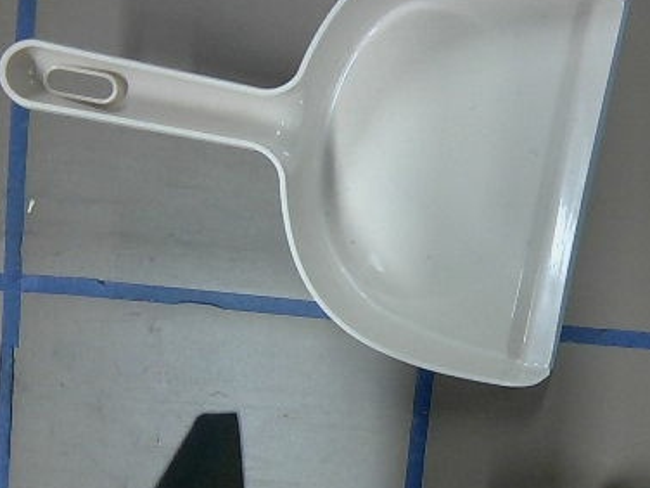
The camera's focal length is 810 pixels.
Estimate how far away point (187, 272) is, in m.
0.462
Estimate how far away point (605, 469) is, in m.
0.476
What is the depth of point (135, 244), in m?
0.460
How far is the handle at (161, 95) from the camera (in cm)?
37.0
